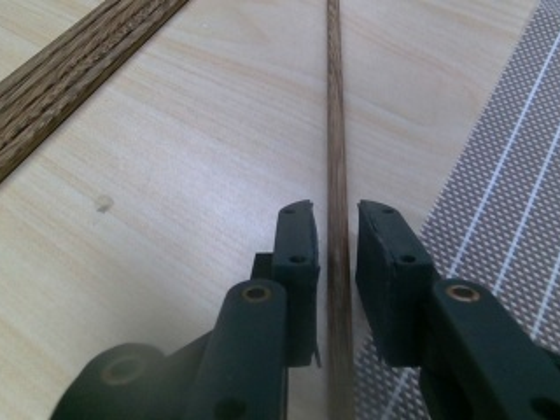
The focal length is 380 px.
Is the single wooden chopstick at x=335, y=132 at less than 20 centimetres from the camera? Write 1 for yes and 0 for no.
1
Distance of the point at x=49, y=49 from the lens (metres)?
roughly 0.156 metres
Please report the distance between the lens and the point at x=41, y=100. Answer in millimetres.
roughly 143 millimetres
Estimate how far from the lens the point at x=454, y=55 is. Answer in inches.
roughly 5.6 inches
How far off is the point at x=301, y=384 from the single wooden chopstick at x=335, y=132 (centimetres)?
roughly 8.1 centimetres
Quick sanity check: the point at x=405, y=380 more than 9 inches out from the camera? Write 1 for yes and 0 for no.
0
